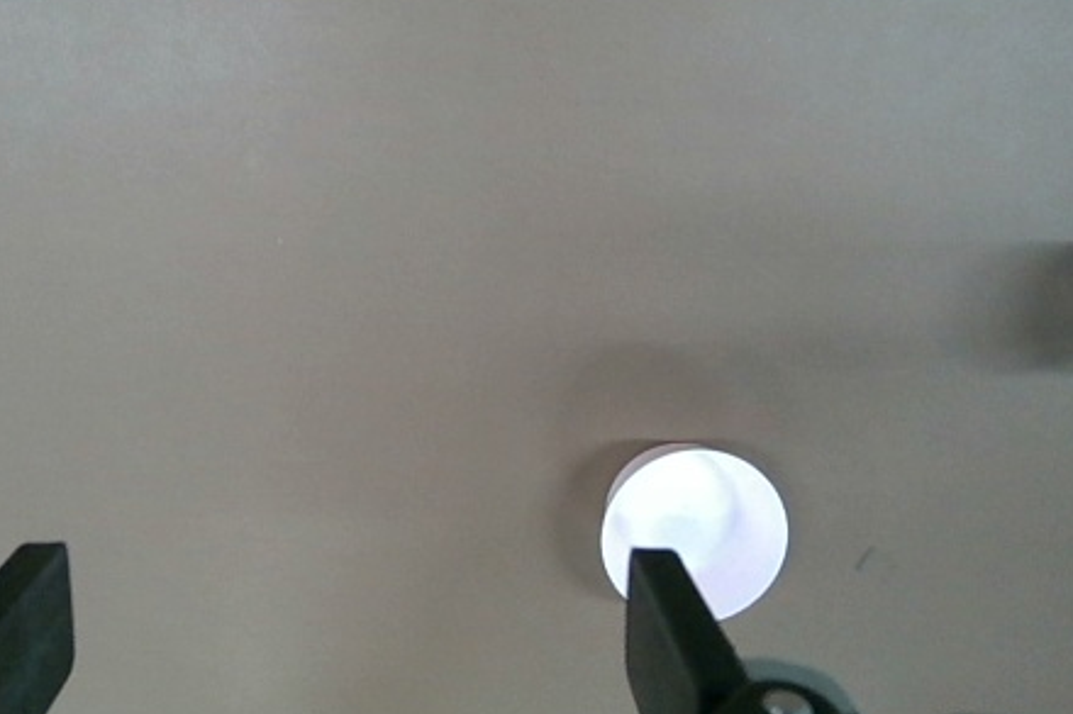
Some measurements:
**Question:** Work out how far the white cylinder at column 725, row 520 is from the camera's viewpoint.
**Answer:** 62.8 centimetres

